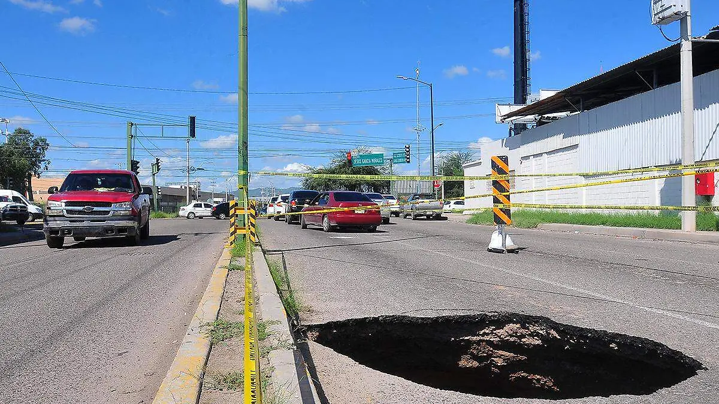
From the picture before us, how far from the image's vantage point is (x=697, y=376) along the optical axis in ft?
12.9

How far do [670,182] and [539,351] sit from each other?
58.6 ft

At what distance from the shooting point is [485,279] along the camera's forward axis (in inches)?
308

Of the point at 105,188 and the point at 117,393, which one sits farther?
the point at 105,188

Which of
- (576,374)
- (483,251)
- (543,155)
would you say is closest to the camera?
(576,374)

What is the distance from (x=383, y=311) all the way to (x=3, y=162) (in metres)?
56.2

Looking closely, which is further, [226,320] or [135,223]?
[135,223]

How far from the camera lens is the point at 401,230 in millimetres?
19859

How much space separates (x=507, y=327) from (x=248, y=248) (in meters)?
3.57

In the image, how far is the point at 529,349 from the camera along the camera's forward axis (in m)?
5.16

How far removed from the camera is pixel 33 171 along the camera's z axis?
181ft

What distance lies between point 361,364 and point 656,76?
21.6 m

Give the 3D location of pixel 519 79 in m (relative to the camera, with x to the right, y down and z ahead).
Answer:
(12.36, -9.42, 43.53)

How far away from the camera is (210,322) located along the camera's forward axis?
16.4ft

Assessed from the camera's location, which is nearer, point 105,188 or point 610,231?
point 105,188

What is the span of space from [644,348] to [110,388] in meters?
4.07

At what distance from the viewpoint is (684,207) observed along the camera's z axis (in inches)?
502

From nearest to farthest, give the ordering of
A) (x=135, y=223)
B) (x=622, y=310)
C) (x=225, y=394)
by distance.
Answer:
(x=225, y=394) → (x=622, y=310) → (x=135, y=223)

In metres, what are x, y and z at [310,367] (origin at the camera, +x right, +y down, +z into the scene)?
(-0.35, 1.18, 4.01)

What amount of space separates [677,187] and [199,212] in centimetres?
4246

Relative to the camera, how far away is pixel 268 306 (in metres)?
5.42

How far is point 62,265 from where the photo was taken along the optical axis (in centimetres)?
1036

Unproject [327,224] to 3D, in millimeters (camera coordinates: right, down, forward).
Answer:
(-1081, 768, 19047)
